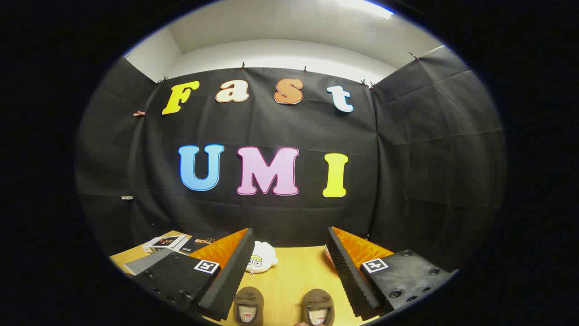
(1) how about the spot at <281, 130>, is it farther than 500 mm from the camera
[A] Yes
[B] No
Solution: [A]
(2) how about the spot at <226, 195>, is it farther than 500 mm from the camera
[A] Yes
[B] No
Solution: [A]
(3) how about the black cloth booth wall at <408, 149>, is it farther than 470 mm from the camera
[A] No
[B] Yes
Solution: [B]
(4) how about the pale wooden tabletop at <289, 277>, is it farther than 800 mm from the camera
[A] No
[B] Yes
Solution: [A]
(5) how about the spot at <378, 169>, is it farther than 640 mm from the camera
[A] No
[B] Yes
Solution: [B]
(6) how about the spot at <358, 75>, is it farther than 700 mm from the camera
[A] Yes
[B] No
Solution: [A]
